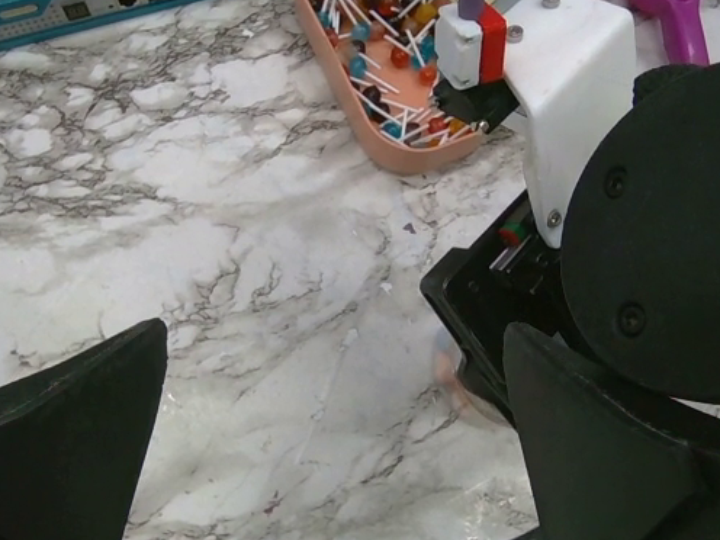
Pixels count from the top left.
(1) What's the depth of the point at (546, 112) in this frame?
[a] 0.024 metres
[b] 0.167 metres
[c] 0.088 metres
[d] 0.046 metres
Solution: b
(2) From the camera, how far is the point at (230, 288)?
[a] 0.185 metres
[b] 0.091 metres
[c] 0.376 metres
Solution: c
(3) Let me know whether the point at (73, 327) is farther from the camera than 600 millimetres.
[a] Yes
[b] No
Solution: b
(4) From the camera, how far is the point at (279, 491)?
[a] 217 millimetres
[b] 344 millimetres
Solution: b
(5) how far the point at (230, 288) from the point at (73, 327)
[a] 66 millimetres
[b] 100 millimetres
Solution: b
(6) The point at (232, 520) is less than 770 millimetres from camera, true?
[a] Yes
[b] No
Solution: a
